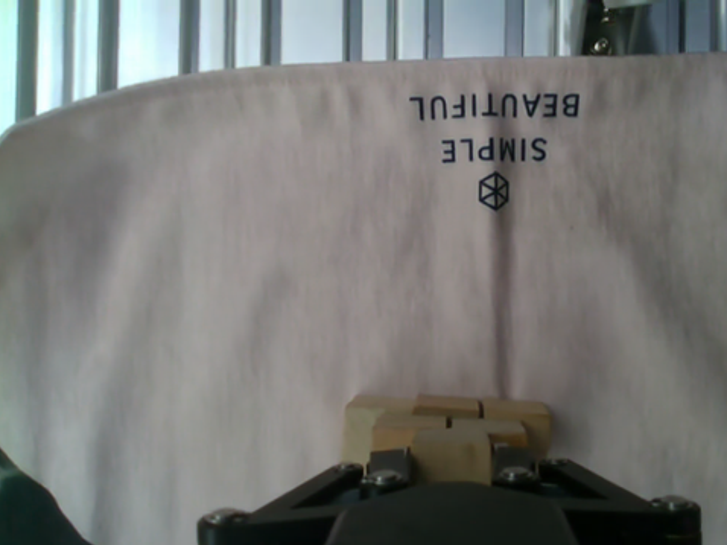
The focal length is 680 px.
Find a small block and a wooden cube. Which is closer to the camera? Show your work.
Small block: at (443, 405), depth ~ 31.5 cm
Wooden cube: at (399, 427), depth ~ 24.6 cm
Depths: 24.6 < 31.5
Closer to the camera: wooden cube
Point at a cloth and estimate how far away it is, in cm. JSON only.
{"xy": [250, 264], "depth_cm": 33.5}
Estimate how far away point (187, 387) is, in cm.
33.4
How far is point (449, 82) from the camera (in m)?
0.331
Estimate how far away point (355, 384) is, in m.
0.335
